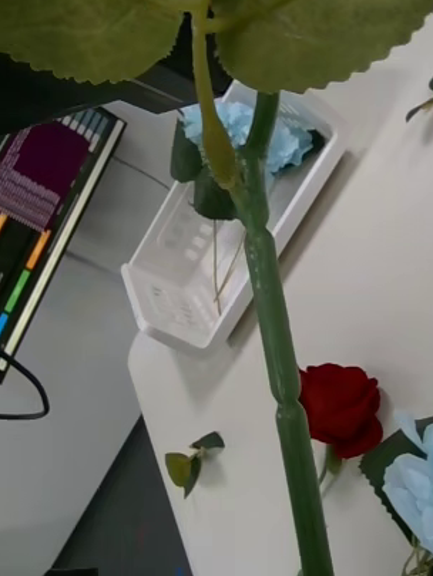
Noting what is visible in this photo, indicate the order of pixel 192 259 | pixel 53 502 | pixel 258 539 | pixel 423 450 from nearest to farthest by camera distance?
pixel 423 450
pixel 258 539
pixel 192 259
pixel 53 502

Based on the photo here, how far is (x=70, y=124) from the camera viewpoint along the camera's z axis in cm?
216.6

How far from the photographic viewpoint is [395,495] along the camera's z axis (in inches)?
11.91

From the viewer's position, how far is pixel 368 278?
1.887ft

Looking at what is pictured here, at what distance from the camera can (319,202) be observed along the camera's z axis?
728 mm

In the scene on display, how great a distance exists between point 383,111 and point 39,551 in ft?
9.723

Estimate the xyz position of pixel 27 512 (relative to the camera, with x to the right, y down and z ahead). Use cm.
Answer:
(-94.6, 113.1, 281.7)

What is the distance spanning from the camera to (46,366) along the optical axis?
258.9 centimetres

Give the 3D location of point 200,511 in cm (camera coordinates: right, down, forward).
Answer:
(-1.9, 26.5, 65.6)

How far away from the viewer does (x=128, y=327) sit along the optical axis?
105.15 inches

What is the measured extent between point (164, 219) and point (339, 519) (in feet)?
1.927

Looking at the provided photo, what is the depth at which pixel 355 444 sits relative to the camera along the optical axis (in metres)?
0.467

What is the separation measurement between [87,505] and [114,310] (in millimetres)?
1118

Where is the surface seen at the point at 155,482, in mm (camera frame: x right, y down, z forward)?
(-265, 858, 2445)

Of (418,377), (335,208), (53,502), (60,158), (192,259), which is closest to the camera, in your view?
(418,377)

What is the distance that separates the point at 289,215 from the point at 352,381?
286mm

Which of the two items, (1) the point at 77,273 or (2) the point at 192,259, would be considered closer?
(2) the point at 192,259

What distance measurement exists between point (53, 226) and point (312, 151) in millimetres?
1490

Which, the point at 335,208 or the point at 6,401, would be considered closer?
the point at 335,208

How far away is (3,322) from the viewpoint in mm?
1938

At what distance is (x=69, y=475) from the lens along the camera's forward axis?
283.3 centimetres

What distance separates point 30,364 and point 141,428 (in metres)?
0.634

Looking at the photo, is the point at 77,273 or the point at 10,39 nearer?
the point at 10,39
